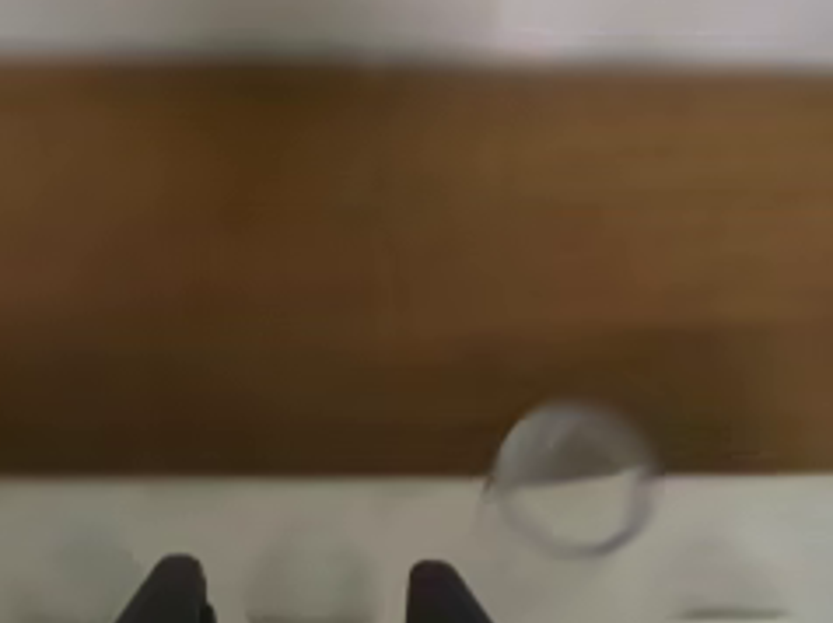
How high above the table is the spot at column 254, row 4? Roughly 2.0 centimetres
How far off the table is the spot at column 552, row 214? Roughly 0.0 centimetres
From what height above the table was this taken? Roughly 25.0 centimetres
